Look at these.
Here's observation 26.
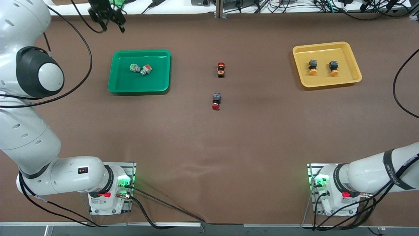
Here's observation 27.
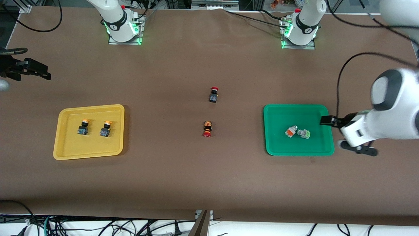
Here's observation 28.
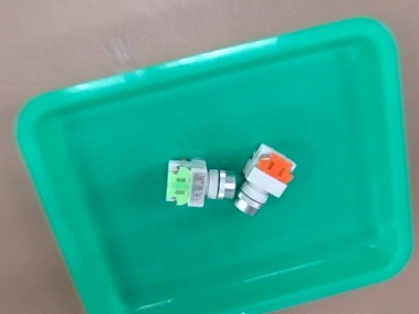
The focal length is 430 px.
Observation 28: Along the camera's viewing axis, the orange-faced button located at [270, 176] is 16 inches out.
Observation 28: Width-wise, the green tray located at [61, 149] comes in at 13 inches.
